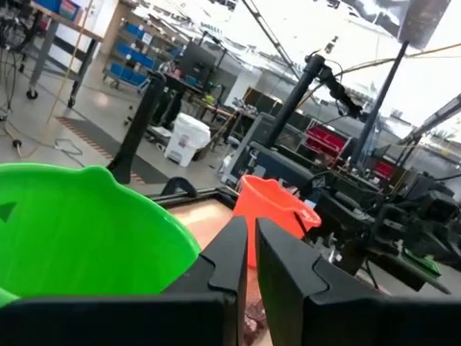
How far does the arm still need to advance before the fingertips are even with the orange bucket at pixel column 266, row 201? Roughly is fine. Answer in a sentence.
Ignoring sideways offset, the orange bucket is ahead of the fingertips along the approach axis by 38 cm.

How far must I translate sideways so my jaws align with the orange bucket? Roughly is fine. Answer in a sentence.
To line the gripper up with the orange bucket, it needs to move 6 cm right.

